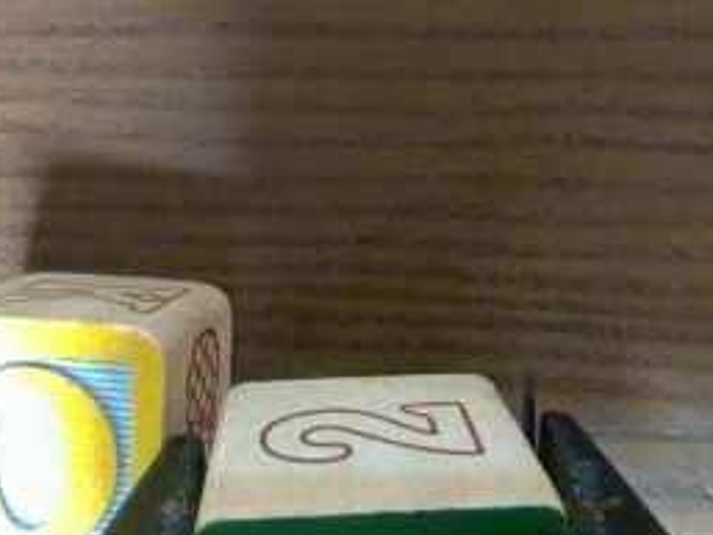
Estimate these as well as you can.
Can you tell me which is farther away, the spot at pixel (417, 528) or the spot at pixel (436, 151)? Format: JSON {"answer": "spot at pixel (436, 151)"}
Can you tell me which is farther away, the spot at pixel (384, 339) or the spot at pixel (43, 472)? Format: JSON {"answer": "spot at pixel (384, 339)"}
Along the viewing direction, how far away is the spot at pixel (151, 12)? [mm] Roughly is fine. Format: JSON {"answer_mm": 118}
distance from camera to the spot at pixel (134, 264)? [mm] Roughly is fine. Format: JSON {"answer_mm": 122}
